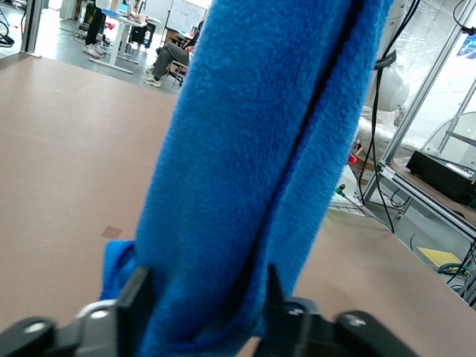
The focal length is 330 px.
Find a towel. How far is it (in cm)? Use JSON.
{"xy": [251, 162], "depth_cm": 12.5}
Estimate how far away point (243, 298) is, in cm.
14.1
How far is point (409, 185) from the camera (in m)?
1.642
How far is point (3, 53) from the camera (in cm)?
122.2
